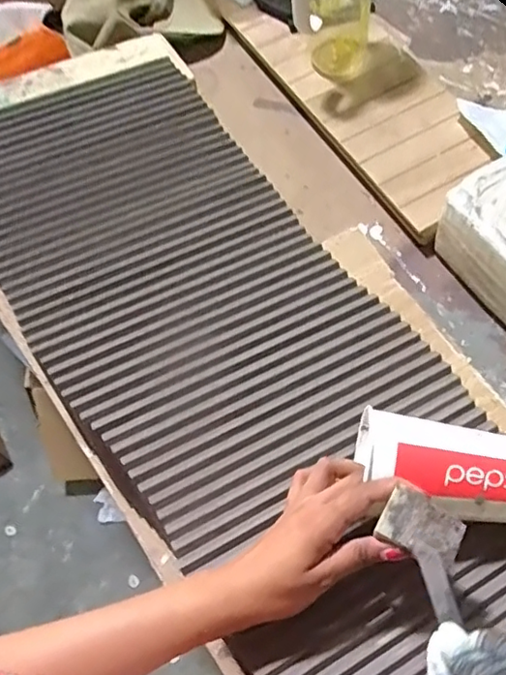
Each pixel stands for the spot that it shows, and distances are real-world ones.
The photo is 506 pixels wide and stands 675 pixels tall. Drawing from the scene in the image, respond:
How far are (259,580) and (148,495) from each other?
0.14 m

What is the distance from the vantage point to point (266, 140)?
0.87 meters

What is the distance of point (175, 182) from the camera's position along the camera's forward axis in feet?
2.32

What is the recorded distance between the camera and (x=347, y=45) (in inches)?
35.58

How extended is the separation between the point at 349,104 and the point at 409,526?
65.7cm

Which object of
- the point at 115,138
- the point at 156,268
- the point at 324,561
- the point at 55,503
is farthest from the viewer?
the point at 55,503

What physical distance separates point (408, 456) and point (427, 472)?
0.69 inches

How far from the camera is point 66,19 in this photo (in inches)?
39.16

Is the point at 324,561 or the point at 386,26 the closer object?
the point at 324,561

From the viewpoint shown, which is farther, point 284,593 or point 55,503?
point 55,503

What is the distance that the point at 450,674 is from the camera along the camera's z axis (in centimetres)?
30.7

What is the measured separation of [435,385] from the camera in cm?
54.1

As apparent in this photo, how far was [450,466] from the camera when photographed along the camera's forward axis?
41.1 cm

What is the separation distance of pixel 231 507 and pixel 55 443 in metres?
1.16

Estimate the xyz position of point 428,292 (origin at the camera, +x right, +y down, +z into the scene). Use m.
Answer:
(0.215, -0.052, 0.726)

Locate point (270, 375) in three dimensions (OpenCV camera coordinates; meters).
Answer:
(0.017, 0.037, 0.558)

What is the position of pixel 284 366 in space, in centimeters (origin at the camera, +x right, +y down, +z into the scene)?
(3.1, 2.9, 56.2)

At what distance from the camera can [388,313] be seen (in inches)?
23.15

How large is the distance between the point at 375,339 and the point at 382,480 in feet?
0.66

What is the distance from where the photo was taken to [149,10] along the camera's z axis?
3.264 ft

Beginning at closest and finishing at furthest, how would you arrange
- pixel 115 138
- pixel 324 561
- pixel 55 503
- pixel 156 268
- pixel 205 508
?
1. pixel 324 561
2. pixel 205 508
3. pixel 156 268
4. pixel 115 138
5. pixel 55 503

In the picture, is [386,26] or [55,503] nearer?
[386,26]

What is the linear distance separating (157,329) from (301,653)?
1.081ft
